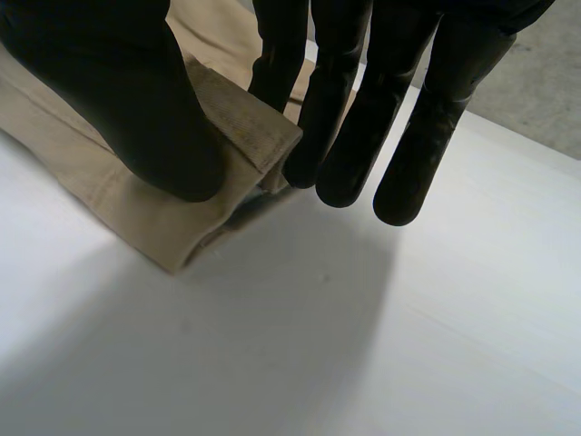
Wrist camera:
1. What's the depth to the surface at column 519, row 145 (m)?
0.536 meters.
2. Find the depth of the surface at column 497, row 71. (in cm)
54.7 centimeters.
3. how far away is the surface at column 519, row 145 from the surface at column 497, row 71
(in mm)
121 millimeters.
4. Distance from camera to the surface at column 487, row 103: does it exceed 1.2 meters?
No.
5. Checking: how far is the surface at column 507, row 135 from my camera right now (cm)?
54.7 centimeters.
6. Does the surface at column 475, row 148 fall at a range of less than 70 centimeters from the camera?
Yes.
